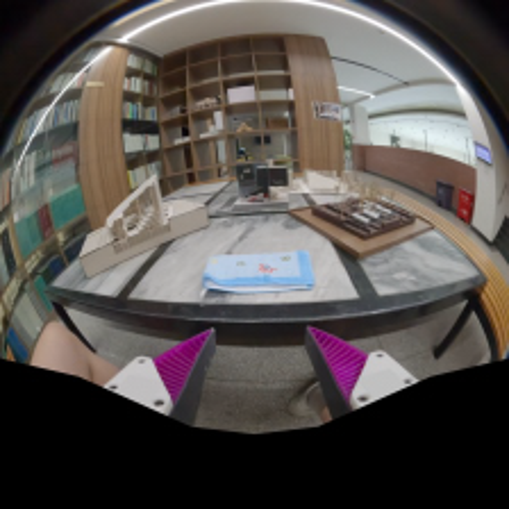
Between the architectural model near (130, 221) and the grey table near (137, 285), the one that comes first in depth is the grey table.
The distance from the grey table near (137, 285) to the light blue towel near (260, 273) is 33.3 centimeters.
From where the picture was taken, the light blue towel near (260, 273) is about 44.7 centimeters away.
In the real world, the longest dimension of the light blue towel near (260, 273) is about 25.1 centimeters.
